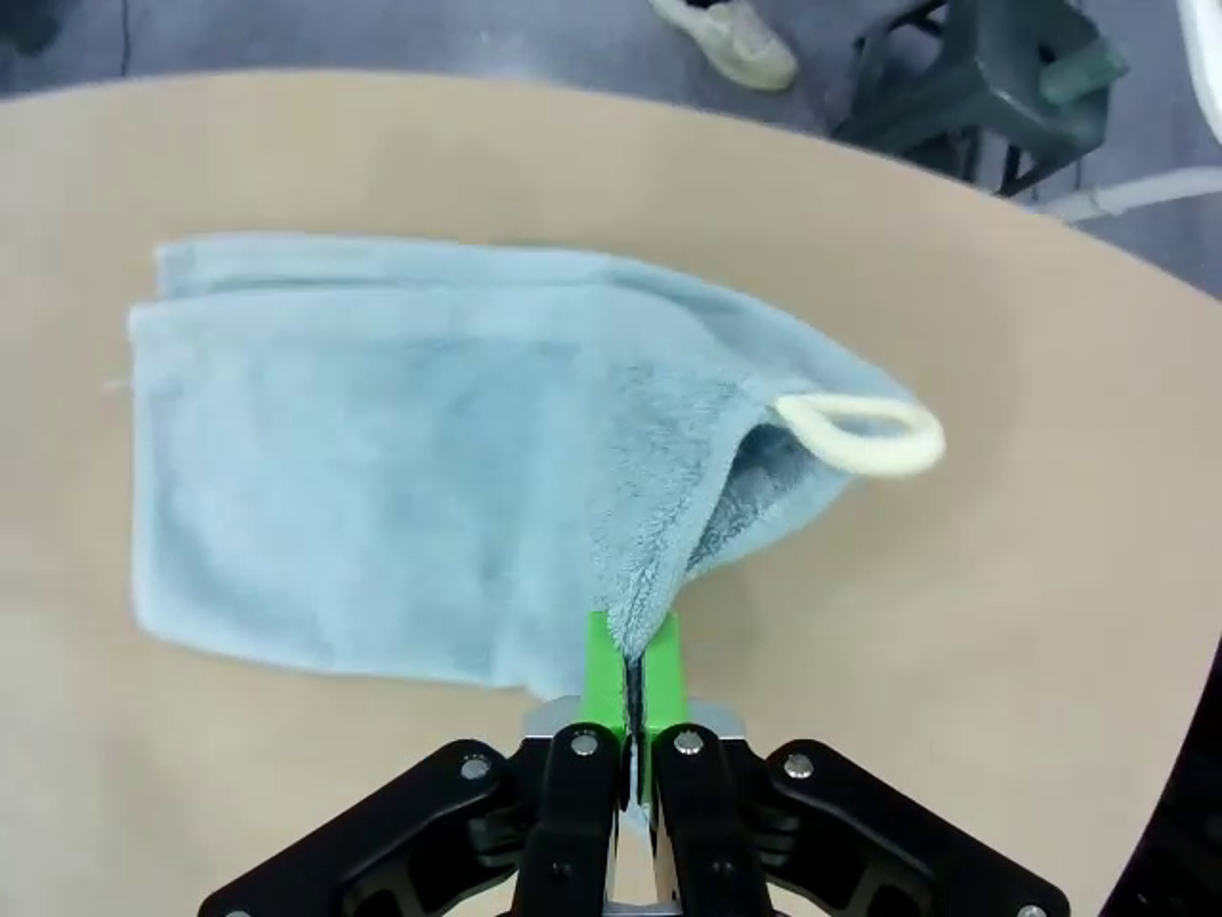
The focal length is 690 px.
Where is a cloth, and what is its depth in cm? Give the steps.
Pixel: (403, 497)
Edge pixels: (514, 686), (544, 252)
Size in pixels = √((544 - 514)² + (686 - 252)²) = 435 px
Physical size ≈ 18.4 cm
Distance = focal length · physical size / size in pixels = 690 · 18.4 / 435 = 29.2 cm
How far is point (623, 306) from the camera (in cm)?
26.4
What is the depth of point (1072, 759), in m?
0.341
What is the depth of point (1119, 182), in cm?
118.1
